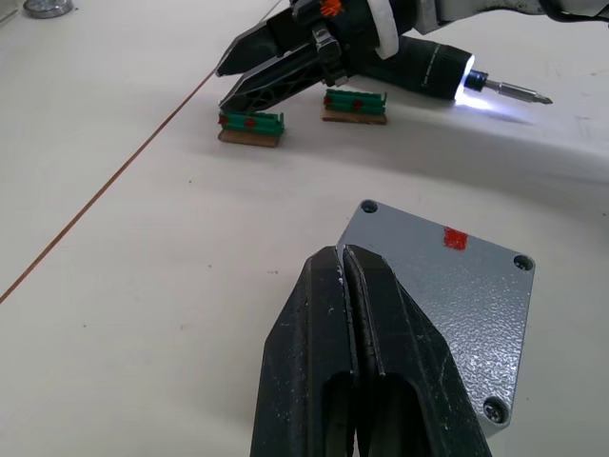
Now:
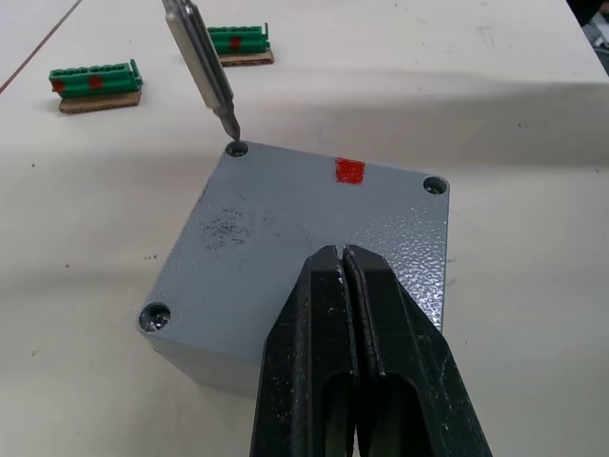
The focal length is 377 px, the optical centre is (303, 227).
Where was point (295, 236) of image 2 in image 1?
[408, 281]
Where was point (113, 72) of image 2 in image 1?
[265, 120]
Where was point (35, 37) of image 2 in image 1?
[202, 77]
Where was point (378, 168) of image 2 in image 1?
[479, 240]
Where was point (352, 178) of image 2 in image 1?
[457, 245]
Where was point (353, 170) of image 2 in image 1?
[458, 239]
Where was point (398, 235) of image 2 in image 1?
[485, 296]
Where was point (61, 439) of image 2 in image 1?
[204, 389]
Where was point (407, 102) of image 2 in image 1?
[500, 178]
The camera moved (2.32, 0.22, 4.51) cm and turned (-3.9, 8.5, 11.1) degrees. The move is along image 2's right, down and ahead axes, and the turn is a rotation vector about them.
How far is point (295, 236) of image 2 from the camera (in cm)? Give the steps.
In image 1: (408, 281)
Lens distortion: small
Without the rotation = (408, 281) rotated by (3.9, -8.5, -11.1) degrees = (355, 239)
Disparity in x = 355 - 295 = 60 px
Pixels from centre = 355 - 303 = 52 px
Depth = (focal length × move right - pixels from centre × move ahead) / disparity = (377 × 2.32 - 52 × 4.51) / 60 = (874.64 - 234.52) / 60 = 640.12 / 60 = 10.7 cm
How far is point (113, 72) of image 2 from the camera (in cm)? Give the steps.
In image 1: (265, 120)
Lens distortion: small
Without the rotation = (265, 120) rotated by (3.9, -8.5, -11.1) degrees = (182, 103)
Disparity in x = 182 - 113 = 69 px
Pixels from centre = 182 - 303 = -121 px
Depth = (focal length × move right - pixels from centre × move ahead) / disparity = (377 × 2.32 - (-121) × 4.51) / 69 = (874.64 - (-545.71)) / 69 = 1420.35 / 69 = 20.6 cm
